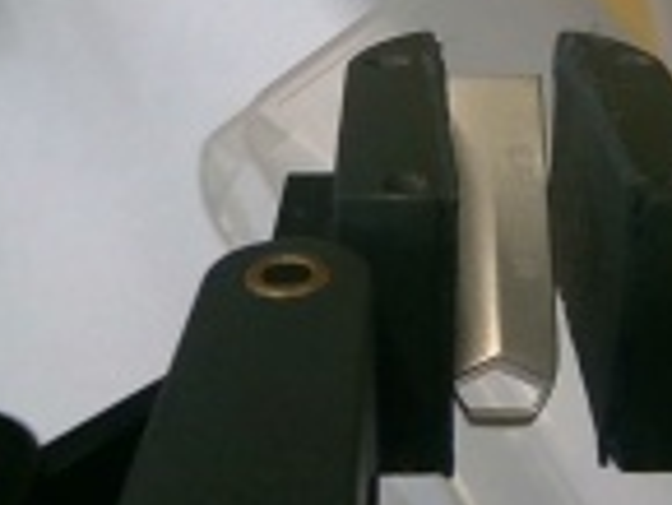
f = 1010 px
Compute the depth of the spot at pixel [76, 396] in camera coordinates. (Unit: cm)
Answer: approximately 37.2 cm
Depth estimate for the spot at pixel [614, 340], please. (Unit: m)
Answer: approximately 0.084 m
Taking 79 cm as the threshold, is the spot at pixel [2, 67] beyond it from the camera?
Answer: no
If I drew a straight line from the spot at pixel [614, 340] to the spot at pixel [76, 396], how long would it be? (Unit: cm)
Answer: approximately 31.3 cm
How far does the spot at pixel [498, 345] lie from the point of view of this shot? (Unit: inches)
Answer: approximately 3.5 in
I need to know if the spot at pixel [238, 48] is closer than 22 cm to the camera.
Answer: no
